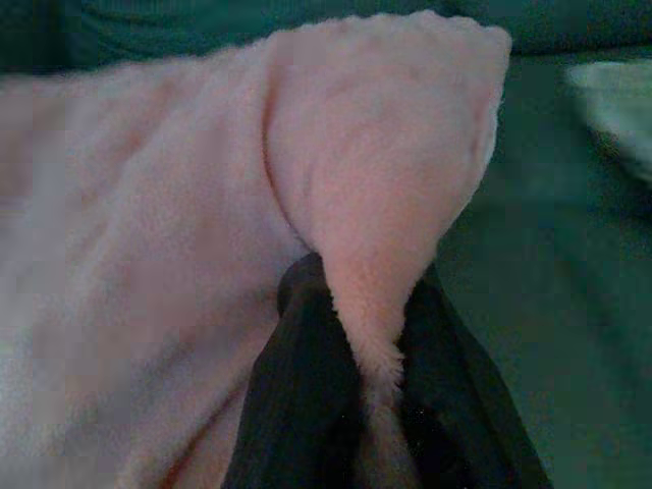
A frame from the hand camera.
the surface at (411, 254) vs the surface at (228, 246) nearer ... the surface at (411, 254)
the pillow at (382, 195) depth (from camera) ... 71 millimeters
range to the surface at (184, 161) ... 105 millimeters
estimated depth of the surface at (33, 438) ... 73 millimeters
